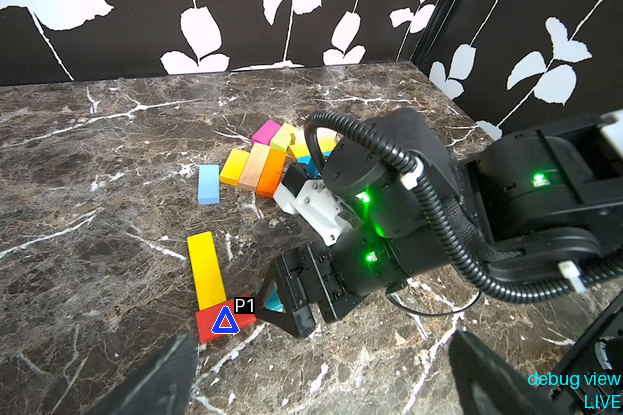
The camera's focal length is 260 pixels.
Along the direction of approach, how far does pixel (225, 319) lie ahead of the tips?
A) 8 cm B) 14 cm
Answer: B
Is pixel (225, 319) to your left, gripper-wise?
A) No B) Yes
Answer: B
